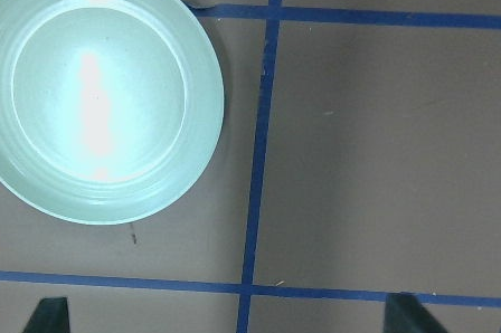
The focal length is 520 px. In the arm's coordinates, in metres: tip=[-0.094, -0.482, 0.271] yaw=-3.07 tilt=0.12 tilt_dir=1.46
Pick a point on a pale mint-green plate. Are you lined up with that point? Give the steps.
Pale mint-green plate: at (93, 87)
Where the gripper would land: (217, 124)
Gap right in the picture: about -0.095 m
Gap up in the picture: about 0.027 m
Picture right, in the arm's axes = (cos(yaw), sin(yaw)) = (cos(-3.07), sin(-3.07)) = (-0.997, -0.072)
Picture up, in the arm's axes = (-sin(yaw), cos(yaw)) = (0.072, -0.997)
Move = gap right * picture right + gap up * picture up = -0.095 * (-0.997, -0.072) + 0.027 * (0.072, -0.997) = (0.097, -0.020) m
New position = tip + move = (-0.094, -0.482) + (0.097, -0.020) = (0.003, -0.502) m
Length of the move = sqrt(0.097^2 + (-0.020)^2) = 0.099 m
Lined up (within 0.02 m)? 0.099 >= 0.02, so no
